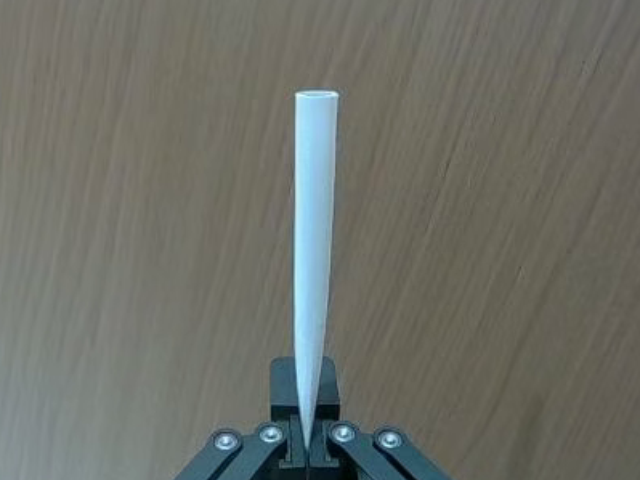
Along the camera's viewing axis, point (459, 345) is 28.5 centimeters out.
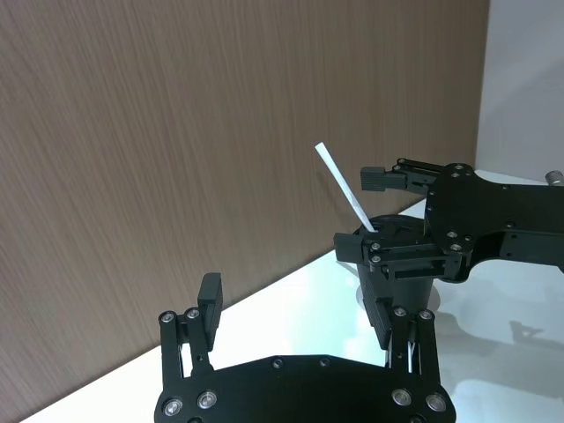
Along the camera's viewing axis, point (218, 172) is 38.7 centimeters out.
